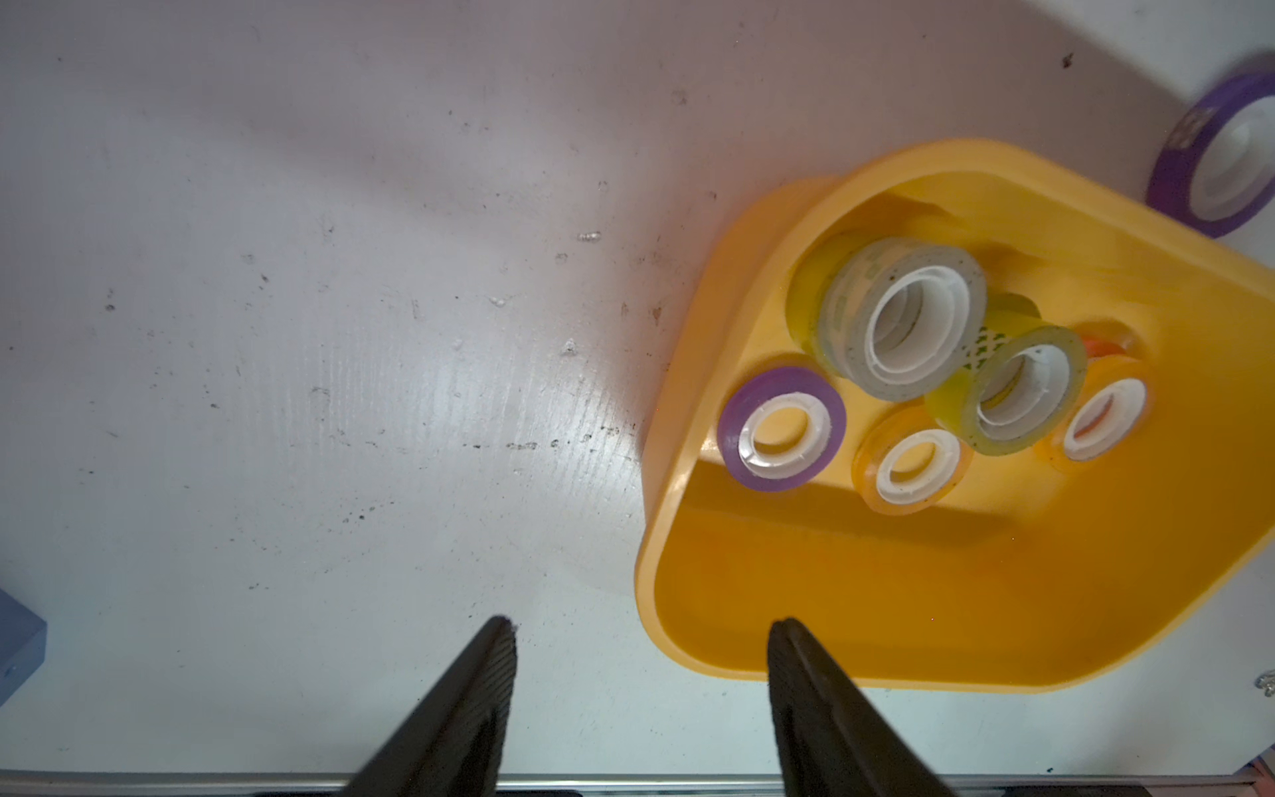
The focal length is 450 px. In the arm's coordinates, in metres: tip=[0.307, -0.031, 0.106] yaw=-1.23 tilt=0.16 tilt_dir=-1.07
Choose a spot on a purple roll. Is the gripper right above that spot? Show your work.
Purple roll: pixel (785, 388)
Spot straight below the gripper: (599, 420)
Error right in the picture: about 0.073 m
Error up in the picture: about 0.012 m
Picture right, in the arm's axes = (cos(yaw), sin(yaw)) = (cos(-1.23), sin(-1.23)) = (0.334, -0.942)
Picture up, in the arm's axes = (-sin(yaw), cos(yaw)) = (0.942, 0.334)
Move = error right * picture right + error up * picture up = 0.073 * (0.334, -0.942) + 0.012 * (0.942, 0.334) = (0.036, -0.065) m
Goal = tip + move = (0.307, -0.031) + (0.036, -0.065) = (0.343, -0.096) m
Length of the move = sqrt(0.036^2 + (-0.065)^2) = 0.074 m
Lined up (within 0.02 m)? 0.074 >= 0.02, so no
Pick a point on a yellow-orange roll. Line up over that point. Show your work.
Yellow-orange roll: pixel (896, 493)
Spot straight below the gripper: (599, 420)
Error right in the picture: about 0.140 m
Error up in the picture: about -0.045 m
Picture right, in the arm's axes = (cos(yaw), sin(yaw)) = (cos(-1.23), sin(-1.23)) = (0.334, -0.942)
Picture up, in the arm's axes = (-sin(yaw), cos(yaw)) = (0.942, 0.334)
Move = error right * picture right + error up * picture up = 0.140 * (0.334, -0.942) + (-0.045) * (0.942, 0.334) = (0.004, -0.147) m
Goal = tip + move = (0.307, -0.031) + (0.004, -0.147) = (0.311, -0.178) m
Length of the move = sqrt(0.004^2 + (-0.147)^2) = 0.147 m
Lined up before the move (within 0.02 m)? 0.147 >= 0.02, so no
